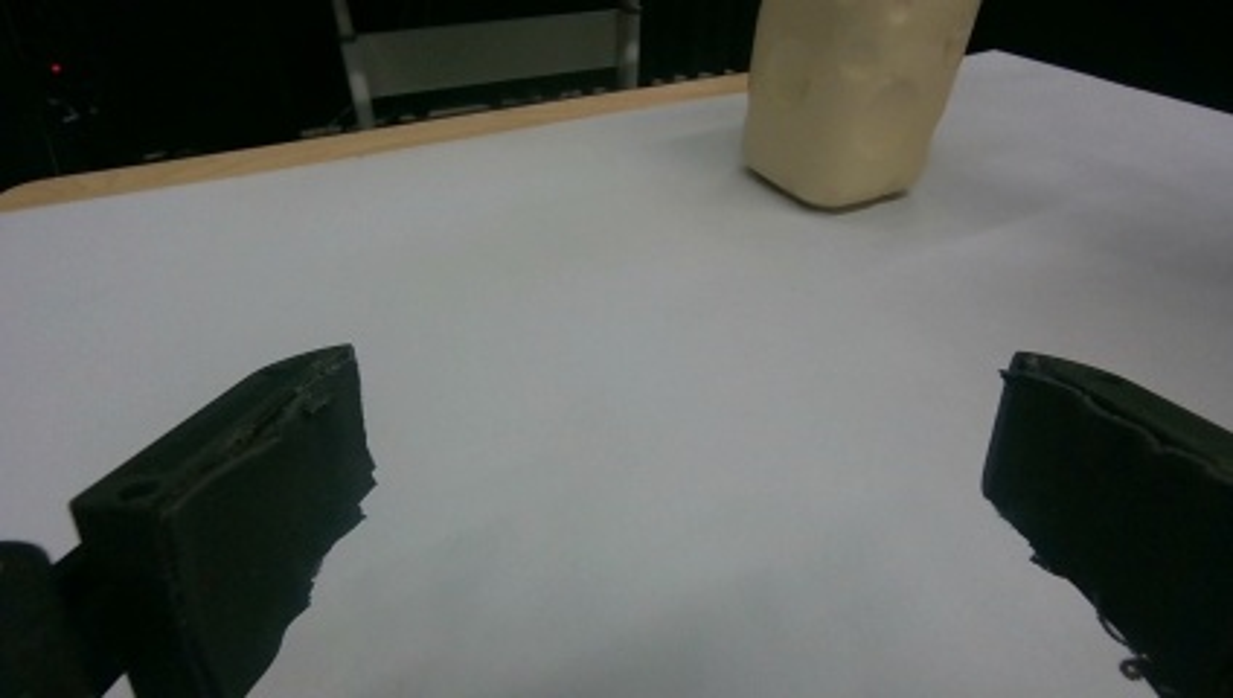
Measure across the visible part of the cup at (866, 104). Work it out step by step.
Actual size: about 9.9 cm
Edge pixels: (748, 104), (946, 104)
Size in pixels = 946 - 748 = 198 px
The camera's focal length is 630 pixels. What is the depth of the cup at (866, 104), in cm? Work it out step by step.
Depth = focal length * actual size / size in pixels = 630 * 9.9 / 198 = 31.5 cm
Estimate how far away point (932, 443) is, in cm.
21.1
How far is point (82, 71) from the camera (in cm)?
144.4
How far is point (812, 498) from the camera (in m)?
0.19
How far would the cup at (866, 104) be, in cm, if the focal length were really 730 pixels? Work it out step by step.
Depth = focal length * actual size / size in pixels = 730 * 9.9 / 198 = 36.5 cm
